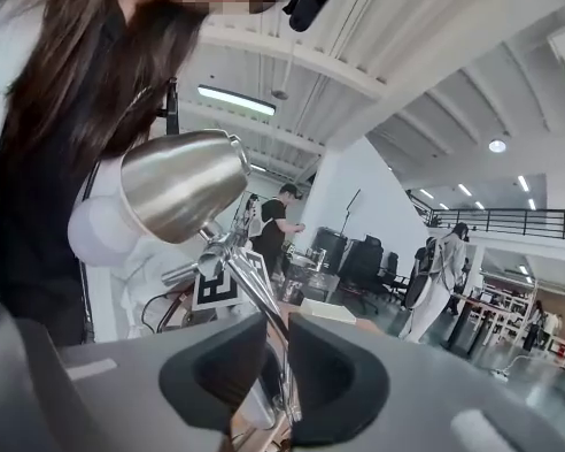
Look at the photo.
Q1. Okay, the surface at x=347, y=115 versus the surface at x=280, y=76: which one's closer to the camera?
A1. The surface at x=280, y=76

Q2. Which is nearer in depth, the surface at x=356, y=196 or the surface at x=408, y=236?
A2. The surface at x=356, y=196

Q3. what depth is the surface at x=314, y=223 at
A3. 2.94 m

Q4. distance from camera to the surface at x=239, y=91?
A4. 2.32 m

